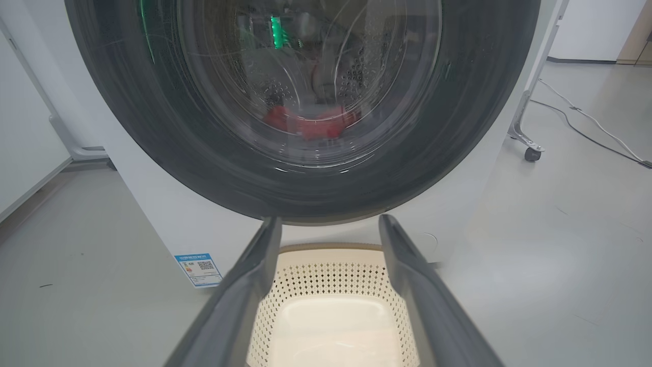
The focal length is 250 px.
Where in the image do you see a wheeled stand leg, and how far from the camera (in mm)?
[532, 153], 879 mm

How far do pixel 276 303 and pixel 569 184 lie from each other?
0.962 meters

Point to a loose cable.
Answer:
(586,117)

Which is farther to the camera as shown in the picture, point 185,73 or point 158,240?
point 158,240

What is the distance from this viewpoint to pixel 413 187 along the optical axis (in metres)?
0.344

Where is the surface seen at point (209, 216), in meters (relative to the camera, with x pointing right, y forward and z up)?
(-0.177, 0.389, -0.056)

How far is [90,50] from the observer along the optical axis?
0.656 feet

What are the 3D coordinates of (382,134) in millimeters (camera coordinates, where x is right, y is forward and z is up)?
(82, 348, 63)

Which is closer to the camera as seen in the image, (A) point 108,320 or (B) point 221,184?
(B) point 221,184

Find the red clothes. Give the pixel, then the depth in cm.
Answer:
(310, 125), 39.6 cm

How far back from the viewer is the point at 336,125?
38.8 centimetres

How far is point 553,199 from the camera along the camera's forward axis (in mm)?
725

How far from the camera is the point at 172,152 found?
29.2cm

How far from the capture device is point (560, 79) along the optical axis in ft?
5.769

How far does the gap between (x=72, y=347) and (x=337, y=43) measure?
68.4 centimetres

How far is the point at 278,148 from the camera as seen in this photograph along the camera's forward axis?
357mm

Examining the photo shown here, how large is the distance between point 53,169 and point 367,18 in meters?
1.038

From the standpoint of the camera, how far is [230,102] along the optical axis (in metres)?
0.331

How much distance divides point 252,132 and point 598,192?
1.049 meters

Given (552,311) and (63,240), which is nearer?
(552,311)
